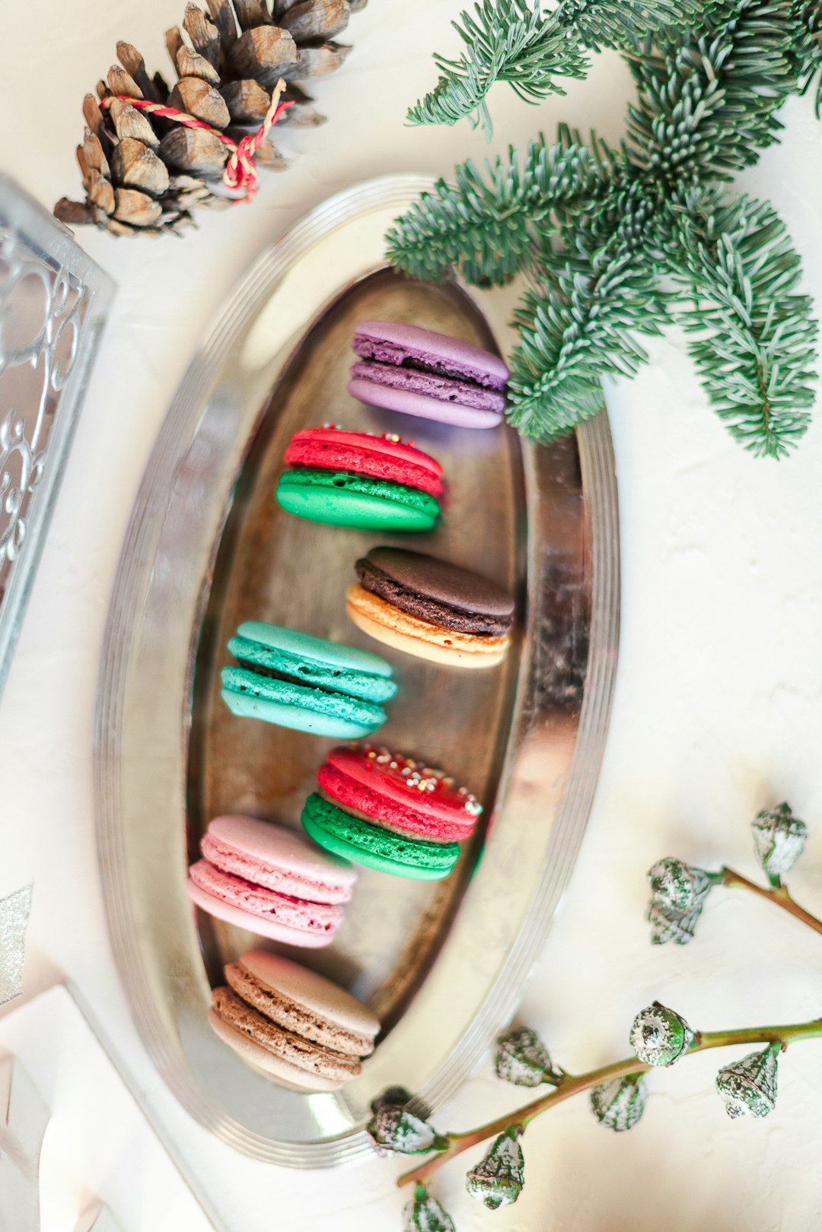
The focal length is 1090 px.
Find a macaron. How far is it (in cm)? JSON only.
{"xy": [390, 814], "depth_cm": 28.6}
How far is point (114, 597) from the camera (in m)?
0.309
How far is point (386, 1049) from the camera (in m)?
0.306
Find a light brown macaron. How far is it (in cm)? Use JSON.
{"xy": [292, 1021], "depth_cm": 29.5}
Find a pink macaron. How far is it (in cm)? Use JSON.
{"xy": [270, 881], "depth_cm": 29.1}
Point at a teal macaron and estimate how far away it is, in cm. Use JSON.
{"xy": [306, 681], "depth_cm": 28.5}
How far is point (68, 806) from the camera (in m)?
0.318
